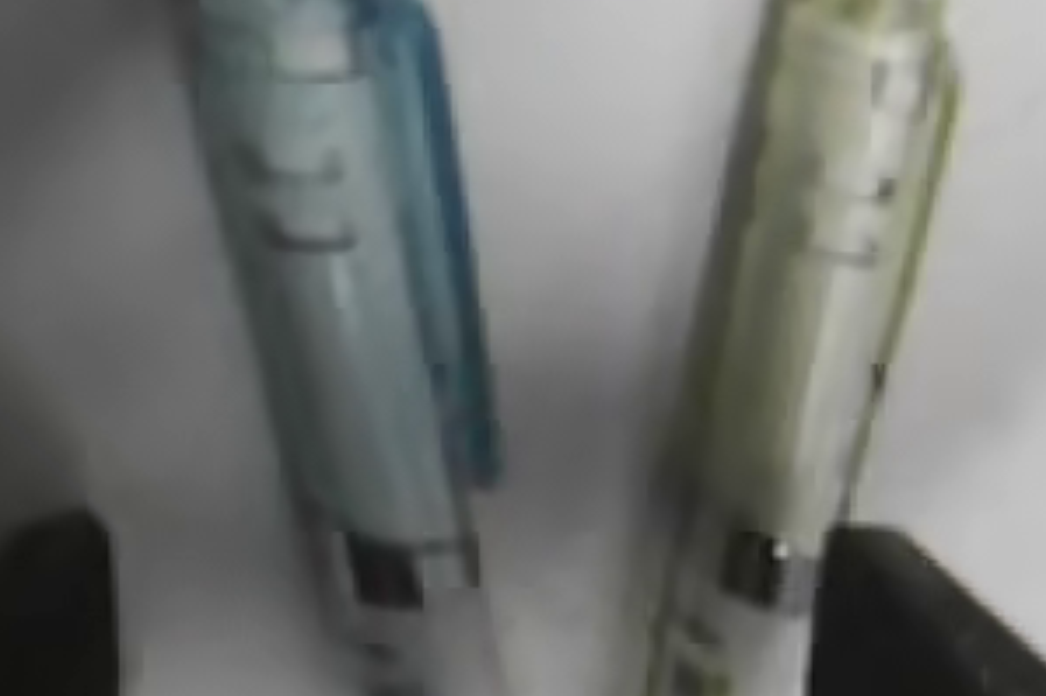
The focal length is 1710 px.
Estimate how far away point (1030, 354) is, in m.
0.140
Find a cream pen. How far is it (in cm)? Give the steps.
Pixel: (795, 428)
Edge pixels: (675, 431), (859, 473)
Apparent size = sqrt((859 - 675)**2 + (473 - 431)**2) = 189 px
Physical size ~ 1.4 cm
Distance = focal length * physical size / apparent size = 1710 * 1.4 / 189 = 12.7 cm
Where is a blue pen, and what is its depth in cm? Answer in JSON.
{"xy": [351, 466], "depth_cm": 11.4}
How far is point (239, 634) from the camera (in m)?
0.127
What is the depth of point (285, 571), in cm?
12.5
